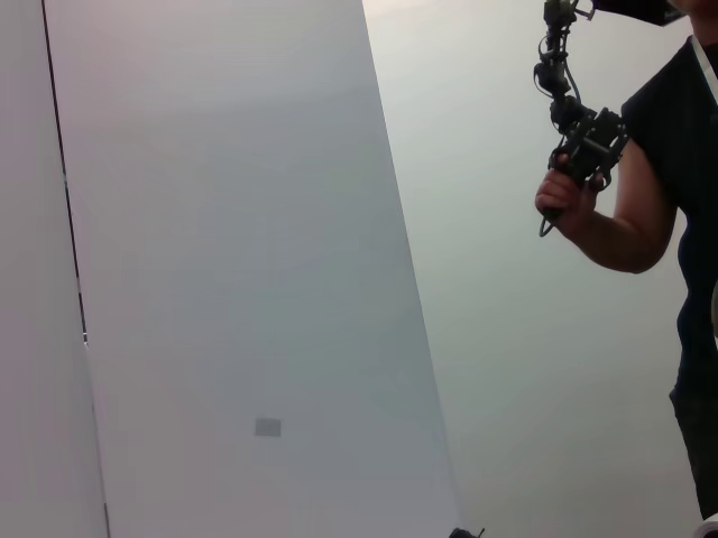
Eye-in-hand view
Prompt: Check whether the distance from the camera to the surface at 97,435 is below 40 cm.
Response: No.

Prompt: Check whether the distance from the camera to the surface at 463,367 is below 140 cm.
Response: No.

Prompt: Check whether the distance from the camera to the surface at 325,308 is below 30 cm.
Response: No.

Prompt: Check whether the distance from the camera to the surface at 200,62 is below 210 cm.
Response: Yes.

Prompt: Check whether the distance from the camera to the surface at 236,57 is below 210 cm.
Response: Yes.

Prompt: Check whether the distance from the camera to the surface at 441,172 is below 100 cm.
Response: No.

